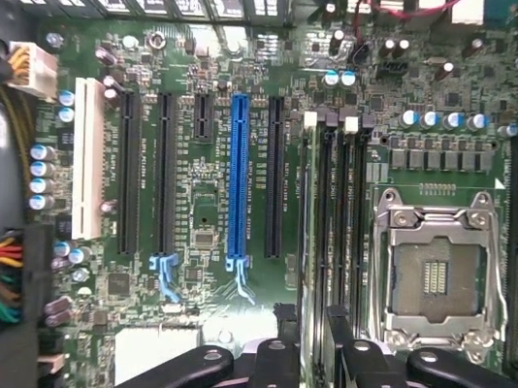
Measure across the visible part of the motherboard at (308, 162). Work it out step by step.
Actual size ≈ 20.7 cm
Edge pixels: (308, 25), (308, 385)
Apparent size = 385 − 25 = 360 px
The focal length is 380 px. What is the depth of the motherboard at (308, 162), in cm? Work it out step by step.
Depth = focal length × actual size ÷ apparent size = 380 × 20.7 ÷ 360 = 21.9 cm
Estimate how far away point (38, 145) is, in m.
0.21
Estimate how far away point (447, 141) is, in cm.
22.5
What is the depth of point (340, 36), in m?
0.21
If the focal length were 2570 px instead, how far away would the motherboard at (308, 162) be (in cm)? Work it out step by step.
Depth = focal length × actual size ÷ apparent size = 2570 × 20.7 ÷ 360 = 147.8 cm
